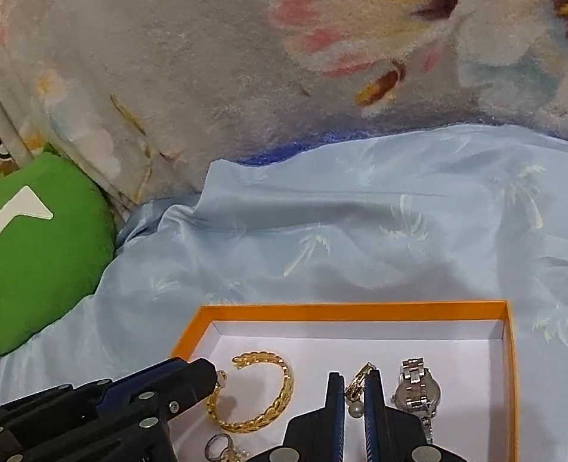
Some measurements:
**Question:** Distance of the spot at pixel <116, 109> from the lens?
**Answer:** The camera sees the spot at pixel <116, 109> at a depth of 16.1 in.

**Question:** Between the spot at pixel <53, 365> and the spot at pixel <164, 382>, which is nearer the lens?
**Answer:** Of the spot at pixel <164, 382> and the spot at pixel <53, 365>, the lower depth value goes to the spot at pixel <164, 382>.

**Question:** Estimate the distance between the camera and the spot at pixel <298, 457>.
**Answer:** The range from the camera to the spot at pixel <298, 457> is 2.8 in.

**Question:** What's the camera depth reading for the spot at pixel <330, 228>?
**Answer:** From the viewpoint of this photo, the spot at pixel <330, 228> is 11.4 in away.

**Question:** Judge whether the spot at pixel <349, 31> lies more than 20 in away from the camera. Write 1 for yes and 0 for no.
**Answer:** 0

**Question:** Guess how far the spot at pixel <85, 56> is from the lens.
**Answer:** The camera sees the spot at pixel <85, 56> at a depth of 14.1 in.

